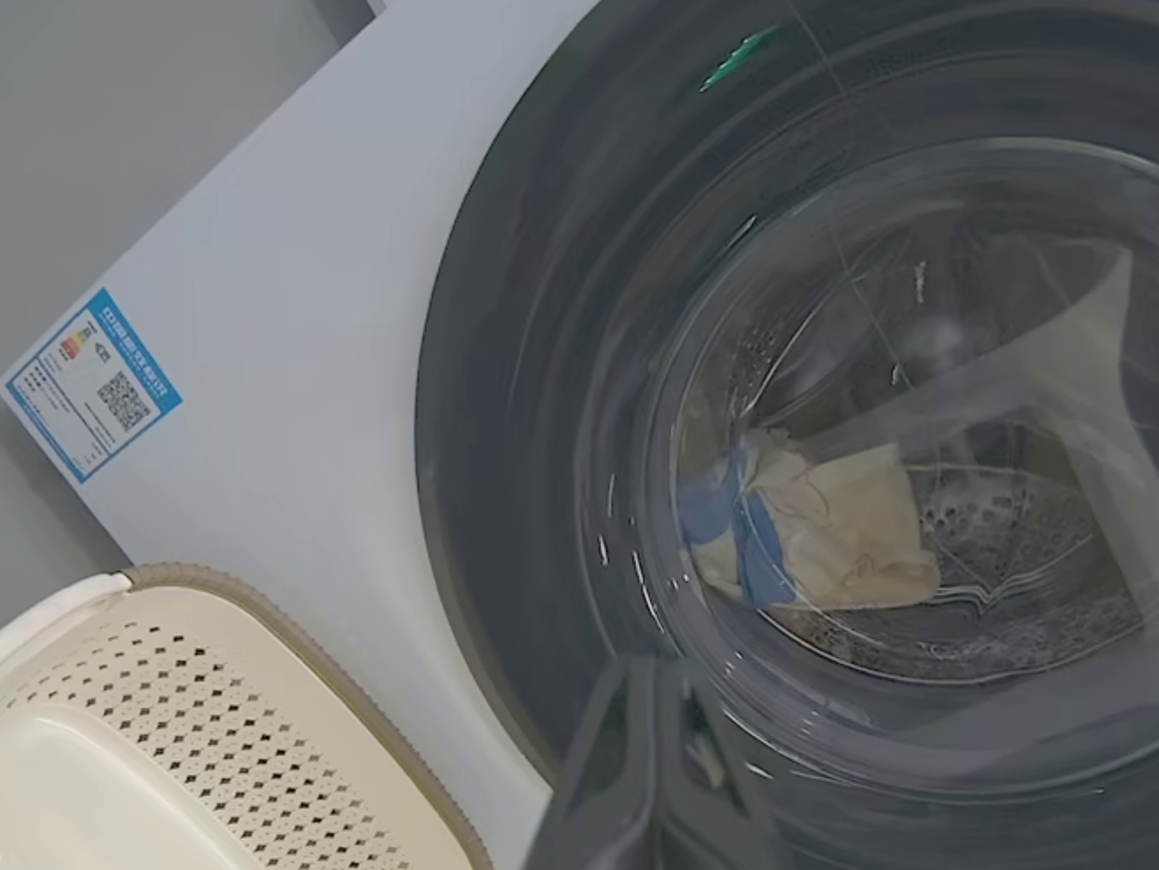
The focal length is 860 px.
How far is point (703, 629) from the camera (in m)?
0.393
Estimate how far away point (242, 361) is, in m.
0.357
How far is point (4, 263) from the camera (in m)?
0.451
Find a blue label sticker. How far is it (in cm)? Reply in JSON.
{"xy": [90, 383], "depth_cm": 37.9}
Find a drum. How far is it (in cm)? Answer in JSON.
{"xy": [1010, 546], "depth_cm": 35.4}
